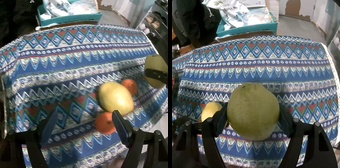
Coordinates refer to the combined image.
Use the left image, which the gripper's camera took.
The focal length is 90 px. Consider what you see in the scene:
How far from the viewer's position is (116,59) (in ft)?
0.841

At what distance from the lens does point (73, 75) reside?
0.669ft

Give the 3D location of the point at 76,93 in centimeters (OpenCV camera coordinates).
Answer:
(-1.7, 2.1, 19.0)

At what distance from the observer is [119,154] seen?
0.132 m

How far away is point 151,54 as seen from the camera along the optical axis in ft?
1.001

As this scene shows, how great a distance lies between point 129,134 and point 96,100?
0.135 metres

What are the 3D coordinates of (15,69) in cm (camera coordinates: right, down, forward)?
(-16.9, -3.8, 15.9)

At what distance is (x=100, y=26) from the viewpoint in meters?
0.266

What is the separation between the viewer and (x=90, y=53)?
0.241 meters

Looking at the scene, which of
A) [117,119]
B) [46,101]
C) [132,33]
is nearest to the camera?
[117,119]

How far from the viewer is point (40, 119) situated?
0.138 m

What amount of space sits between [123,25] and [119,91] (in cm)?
145.8

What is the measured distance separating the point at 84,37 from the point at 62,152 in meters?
0.308

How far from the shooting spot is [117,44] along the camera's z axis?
280mm

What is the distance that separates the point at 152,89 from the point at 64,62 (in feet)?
1.019

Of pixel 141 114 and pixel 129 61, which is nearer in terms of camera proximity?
pixel 141 114

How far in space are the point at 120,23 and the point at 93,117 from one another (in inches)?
58.92

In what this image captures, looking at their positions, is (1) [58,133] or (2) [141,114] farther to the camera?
(2) [141,114]

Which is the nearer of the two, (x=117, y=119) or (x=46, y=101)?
(x=117, y=119)

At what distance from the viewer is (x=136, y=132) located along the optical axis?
0.061 m

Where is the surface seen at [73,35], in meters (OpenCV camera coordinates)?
(-0.033, -0.152, 0.236)

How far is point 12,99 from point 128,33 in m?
0.493

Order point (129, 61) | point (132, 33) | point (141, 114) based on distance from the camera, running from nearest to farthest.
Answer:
point (141, 114)
point (129, 61)
point (132, 33)
